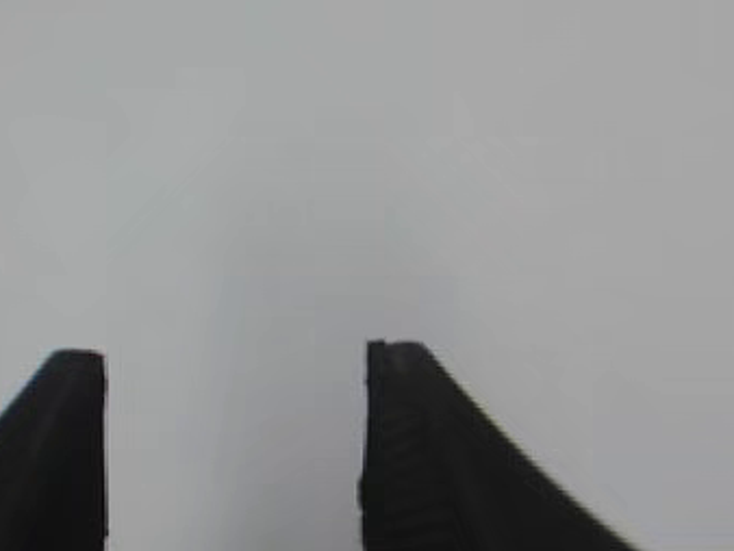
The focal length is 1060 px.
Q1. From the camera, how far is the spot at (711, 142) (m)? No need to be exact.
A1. 0.46 meters

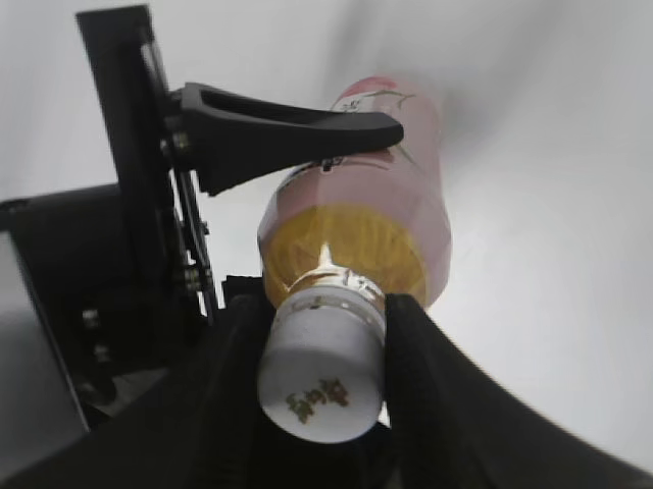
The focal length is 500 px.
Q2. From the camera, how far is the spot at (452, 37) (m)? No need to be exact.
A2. 0.31 meters

